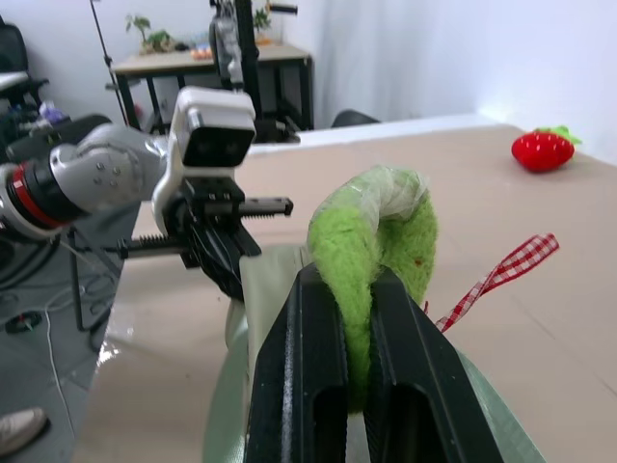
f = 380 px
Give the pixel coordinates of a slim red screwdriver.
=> Not in the image.
What's the spatial distance between pixel <363, 356> and the plush at pixel <375, 259>?
=> 2.1 cm.
Could you estimate how far pixel <151, 247> is from the camera?
=> 24.2 cm.
Pixel <391, 258> vs pixel <174, 333>: is the first one farther from the camera?
=> No.
